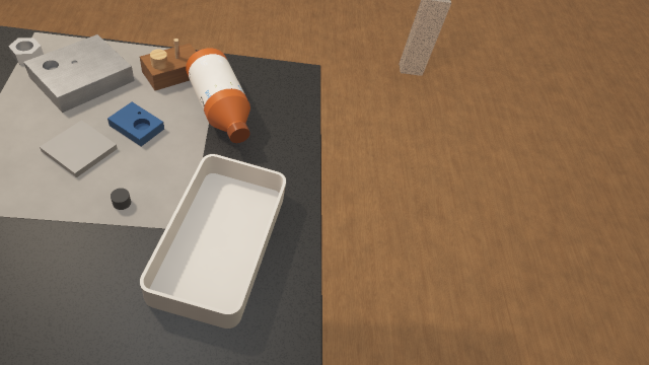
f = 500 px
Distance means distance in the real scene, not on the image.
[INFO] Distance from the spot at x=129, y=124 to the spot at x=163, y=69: 0.112 meters
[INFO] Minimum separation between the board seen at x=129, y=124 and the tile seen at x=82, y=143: 0.023 meters
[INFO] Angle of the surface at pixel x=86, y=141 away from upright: 90 degrees
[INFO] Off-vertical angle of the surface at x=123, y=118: 90 degrees
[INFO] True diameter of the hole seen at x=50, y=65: 0.022 meters
